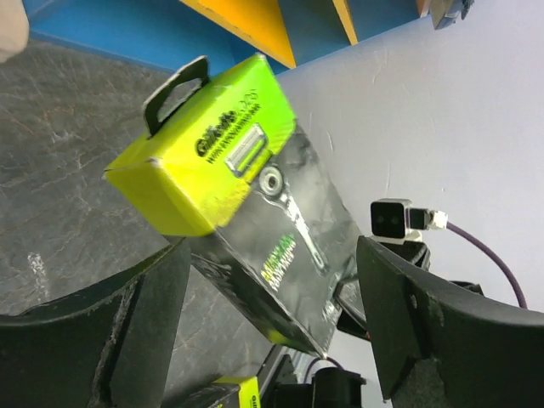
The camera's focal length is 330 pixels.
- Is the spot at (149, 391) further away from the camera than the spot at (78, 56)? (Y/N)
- N
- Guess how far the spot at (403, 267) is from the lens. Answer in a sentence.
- The camera is separated from the spot at (403, 267) by 0.105 meters.
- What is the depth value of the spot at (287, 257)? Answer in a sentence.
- From the lens, the spot at (287, 257) is about 0.206 meters away.
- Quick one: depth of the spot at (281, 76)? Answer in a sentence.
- The distance from the camera to the spot at (281, 76) is 0.746 meters.
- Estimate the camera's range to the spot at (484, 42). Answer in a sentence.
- The estimated depth of the spot at (484, 42) from the camera is 0.618 meters.
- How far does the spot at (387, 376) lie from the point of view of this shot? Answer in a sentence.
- From the viewpoint of this photo, the spot at (387, 376) is 0.109 meters away.
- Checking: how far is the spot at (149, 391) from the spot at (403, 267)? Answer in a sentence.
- The direct distance between the spot at (149, 391) and the spot at (403, 267) works out to 0.088 meters.
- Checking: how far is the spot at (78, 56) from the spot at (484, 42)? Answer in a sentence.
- The Euclidean distance from the spot at (78, 56) to the spot at (484, 42) measures 0.674 meters.
